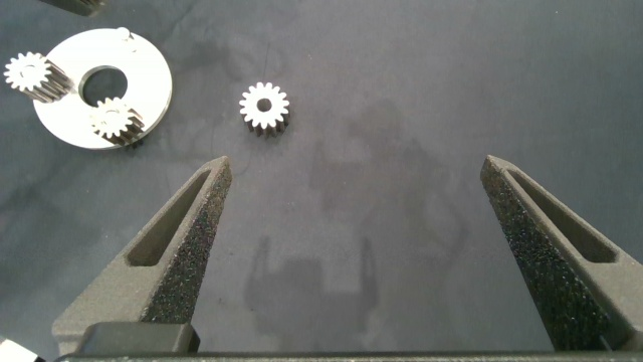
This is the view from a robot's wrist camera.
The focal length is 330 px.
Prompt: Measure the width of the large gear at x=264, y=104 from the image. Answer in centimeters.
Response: ~5 cm.

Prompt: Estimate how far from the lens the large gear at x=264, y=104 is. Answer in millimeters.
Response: ~348 mm.

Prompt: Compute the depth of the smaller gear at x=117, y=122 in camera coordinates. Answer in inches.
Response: ~12 in.

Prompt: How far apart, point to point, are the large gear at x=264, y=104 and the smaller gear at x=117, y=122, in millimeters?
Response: ~144 mm.

